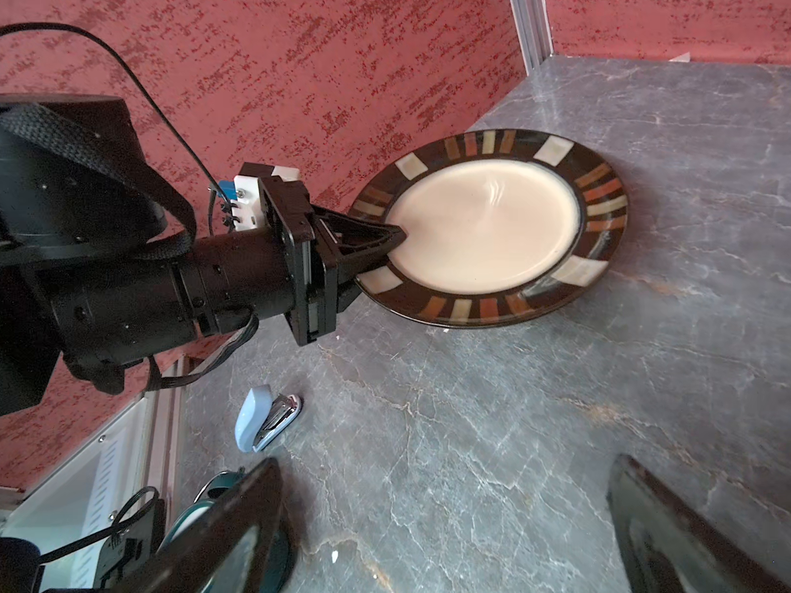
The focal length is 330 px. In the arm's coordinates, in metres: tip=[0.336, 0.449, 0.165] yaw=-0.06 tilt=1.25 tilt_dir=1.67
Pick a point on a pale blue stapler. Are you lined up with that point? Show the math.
Pale blue stapler: at (267, 418)
Going straight down, the gripper lands at: (548, 549)
Error right in the image: about -0.238 m
Error up in the image: about 0.108 m
Image right, in the arm's axes = (cos(yaw), sin(yaw)) = (cos(-0.06), sin(-0.06)) = (0.998, -0.060)
Image up, in the arm's axes = (-sin(yaw), cos(yaw)) = (0.060, 0.998)
Move = error right * image right + error up * image up = -0.238 * (0.998, -0.060) + 0.108 * (0.060, 0.998) = (-0.231, 0.122) m
New position = tip + move = (0.336, 0.449) + (-0.231, 0.122) = (0.105, 0.571) m
Distance to move = sqrt((-0.231)^2 + 0.122^2) = 0.261 m
Lined up (within 0.02 m)? 0.261 >= 0.02, so no
